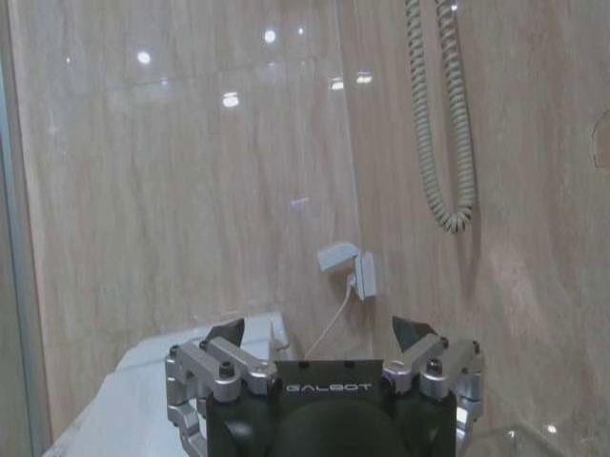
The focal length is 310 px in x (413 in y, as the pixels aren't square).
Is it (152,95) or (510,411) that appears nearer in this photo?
(510,411)

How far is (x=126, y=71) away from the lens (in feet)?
3.347

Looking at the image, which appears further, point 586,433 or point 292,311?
point 292,311

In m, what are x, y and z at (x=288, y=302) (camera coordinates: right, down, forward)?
(-0.058, 0.166, 0.983)

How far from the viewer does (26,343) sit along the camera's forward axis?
95.7cm

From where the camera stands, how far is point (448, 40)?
42.0cm

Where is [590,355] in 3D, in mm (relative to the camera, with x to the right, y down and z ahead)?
(227, 74, 244)

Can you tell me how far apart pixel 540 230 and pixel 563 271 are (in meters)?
0.034

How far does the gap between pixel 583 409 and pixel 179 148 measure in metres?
1.043

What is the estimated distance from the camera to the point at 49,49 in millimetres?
1016

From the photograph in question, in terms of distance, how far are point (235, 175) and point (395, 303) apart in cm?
57.5

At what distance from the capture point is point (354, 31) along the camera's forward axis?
0.980 m

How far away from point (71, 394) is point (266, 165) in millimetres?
810

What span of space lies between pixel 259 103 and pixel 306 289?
1.590ft

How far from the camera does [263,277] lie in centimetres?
98.8

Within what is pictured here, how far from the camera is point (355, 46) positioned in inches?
38.51

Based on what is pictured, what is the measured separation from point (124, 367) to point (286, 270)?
19.21 inches

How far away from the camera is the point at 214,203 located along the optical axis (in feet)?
3.282

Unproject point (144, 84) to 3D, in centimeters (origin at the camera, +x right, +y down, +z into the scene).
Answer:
(-53.7, -36.9, 101.9)

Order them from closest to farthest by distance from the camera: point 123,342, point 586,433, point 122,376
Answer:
point 586,433
point 122,376
point 123,342

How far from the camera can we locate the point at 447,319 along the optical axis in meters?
0.499

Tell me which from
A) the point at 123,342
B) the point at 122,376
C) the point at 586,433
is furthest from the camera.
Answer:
the point at 123,342

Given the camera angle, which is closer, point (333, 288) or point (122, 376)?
point (122, 376)
